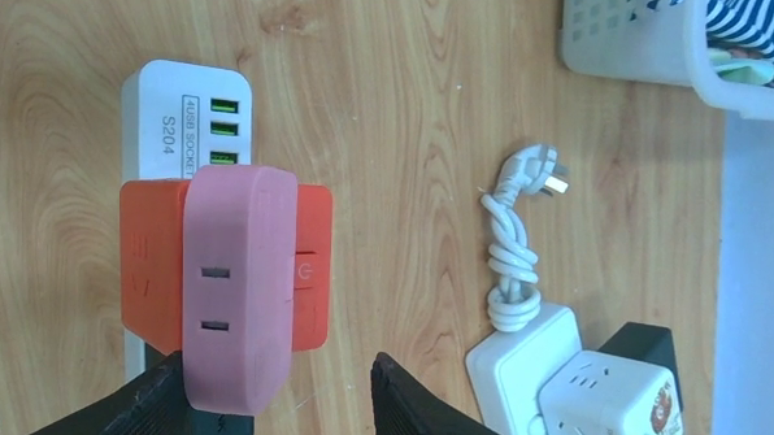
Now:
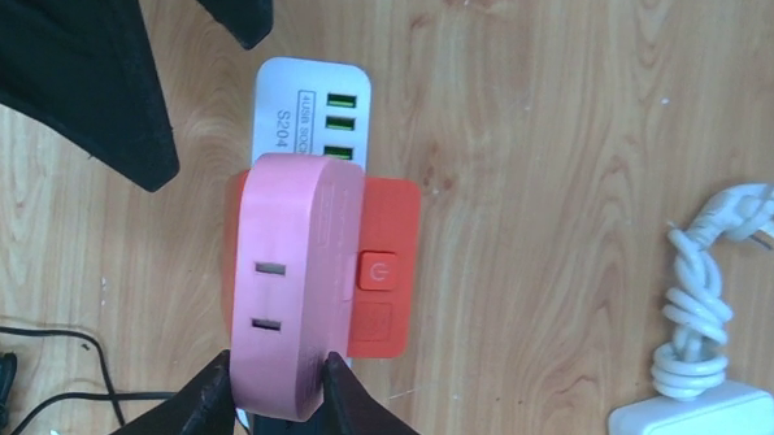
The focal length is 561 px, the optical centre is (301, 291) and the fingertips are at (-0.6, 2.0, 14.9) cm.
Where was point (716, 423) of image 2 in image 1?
[540, 344]
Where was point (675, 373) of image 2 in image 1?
[507, 314]
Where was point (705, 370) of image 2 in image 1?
[528, 307]
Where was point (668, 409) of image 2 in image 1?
[507, 343]
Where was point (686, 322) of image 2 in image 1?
[508, 273]
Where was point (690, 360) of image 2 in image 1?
[514, 299]
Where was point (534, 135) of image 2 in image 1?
[365, 141]
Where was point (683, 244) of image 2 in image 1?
[494, 207]
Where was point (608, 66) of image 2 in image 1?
[411, 65]
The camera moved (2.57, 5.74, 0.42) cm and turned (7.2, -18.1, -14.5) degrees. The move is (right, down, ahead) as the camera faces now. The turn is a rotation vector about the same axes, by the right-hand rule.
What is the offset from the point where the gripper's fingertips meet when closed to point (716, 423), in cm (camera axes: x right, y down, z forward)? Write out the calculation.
In image 1: (540, 344)
Lens distortion: small
Corrected for the turn = (540, 344) rotated by (-7.2, 18.1, 14.5) degrees = (763, 536)
Disparity in y = 536 - 423 = 113 px
Pixels from centre = 536 - 291 = 245 px
Depth = (focal length · move down - pixels from centre · move ahead) / disparity = (561 · 5.74 - 245 · 0.42) / 113 = (3220.14 - 102.9) / 113 = 3117.24 / 113 = 27.6 cm
Right of the camera ≈ 20.7 cm
Down from the camera ≈ 6.6 cm
Offset = (right, down, depth) - fingertips = (20.7, 6.6, 27.6) - (-0.6, 2.0, 14.9) = (21.3, 4.6, 12.7) cm
Would the fingertips close on that exact spot? no
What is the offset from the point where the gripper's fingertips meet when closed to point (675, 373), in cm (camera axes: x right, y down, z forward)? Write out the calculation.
In image 1: (507, 314)
Lens distortion: small
Corrected for the turn = (507, 314) rotated by (-7.2, 18.1, 14.5) degrees = (723, 485)
Disparity in y = 485 - 373 = 112 px
Pixels from centre = 485 - 291 = 194 px
Depth = (focal length · move down - pixels from centre · move ahead) / disparity = (561 · 5.74 - 194 · 0.42) / 112 = (3220.14 - 81.48) / 112 = 3138.66 / 112 = 28.0 cm
Right of the camera ≈ 18.9 cm
Down from the camera ≈ 4.1 cm
Offset = (right, down, depth) - fingertips = (18.9, 4.1, 28.0) - (-0.6, 2.0, 14.9) = (19.5, 2.1, 13.1) cm
Would the fingertips close on that exact spot? no
